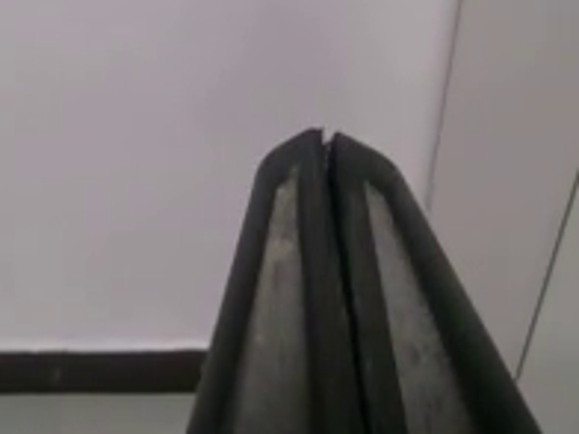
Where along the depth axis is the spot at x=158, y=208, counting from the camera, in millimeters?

Approx. 890 mm.

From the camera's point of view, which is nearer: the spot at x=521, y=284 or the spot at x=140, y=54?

The spot at x=521, y=284.

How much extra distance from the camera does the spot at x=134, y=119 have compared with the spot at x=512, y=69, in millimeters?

Approx. 179 mm.

